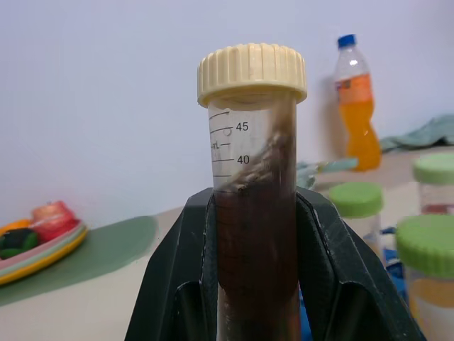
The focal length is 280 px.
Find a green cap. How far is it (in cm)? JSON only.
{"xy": [424, 237], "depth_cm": 12.4}
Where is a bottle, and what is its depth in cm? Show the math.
Pixel: (352, 77)
Endpoints: (346, 36), (365, 169)
Apparent size = √((365 - 346)² + (169 - 36)²) = 134 px
Real size ≈ 24.9 cm
Distance from the camera = focal length · real size / apparent size = 280 · 24.9 / 134 = 52.0 cm
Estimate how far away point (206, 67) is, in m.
0.08
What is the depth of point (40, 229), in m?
0.49
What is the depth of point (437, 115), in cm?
62.2
